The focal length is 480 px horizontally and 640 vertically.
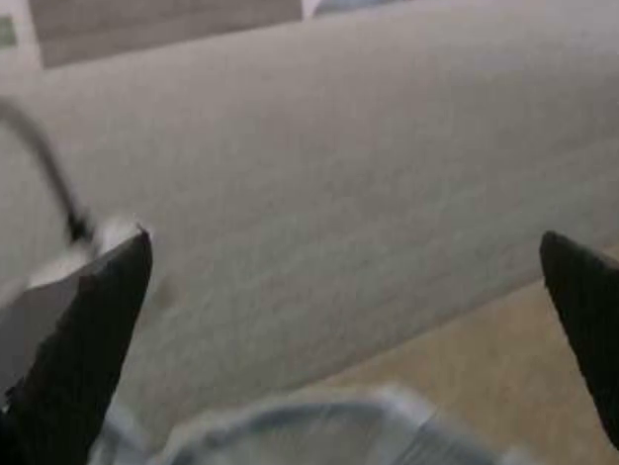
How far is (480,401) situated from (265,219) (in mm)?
620

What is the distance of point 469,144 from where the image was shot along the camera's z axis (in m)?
1.369

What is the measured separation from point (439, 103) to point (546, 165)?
19.15 inches

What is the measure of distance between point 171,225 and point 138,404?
478mm

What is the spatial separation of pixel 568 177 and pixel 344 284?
2.097ft

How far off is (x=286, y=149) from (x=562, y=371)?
2.995 ft

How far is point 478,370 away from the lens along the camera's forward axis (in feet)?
2.366

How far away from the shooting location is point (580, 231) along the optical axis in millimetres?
987

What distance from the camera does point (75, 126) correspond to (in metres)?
1.593

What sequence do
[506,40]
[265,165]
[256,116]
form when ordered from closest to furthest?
[265,165] → [256,116] → [506,40]

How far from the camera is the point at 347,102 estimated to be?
1.689 m

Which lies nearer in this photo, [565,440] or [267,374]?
[565,440]

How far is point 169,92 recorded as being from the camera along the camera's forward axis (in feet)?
6.048

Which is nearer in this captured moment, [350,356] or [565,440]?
[565,440]

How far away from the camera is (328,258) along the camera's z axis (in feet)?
3.263

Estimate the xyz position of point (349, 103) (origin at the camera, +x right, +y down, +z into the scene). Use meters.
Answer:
(0.139, -0.339, 1.689)

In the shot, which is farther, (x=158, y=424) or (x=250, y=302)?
(x=250, y=302)

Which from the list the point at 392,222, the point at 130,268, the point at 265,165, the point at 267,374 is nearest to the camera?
the point at 130,268

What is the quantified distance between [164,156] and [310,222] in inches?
22.02

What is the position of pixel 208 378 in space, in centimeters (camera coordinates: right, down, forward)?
(-16.5, 17.8, 77.1)

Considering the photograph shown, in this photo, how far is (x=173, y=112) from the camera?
5.601ft

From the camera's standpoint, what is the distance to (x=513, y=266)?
0.922 metres

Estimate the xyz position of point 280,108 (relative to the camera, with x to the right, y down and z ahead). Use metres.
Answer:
(-0.103, -0.323, 1.674)
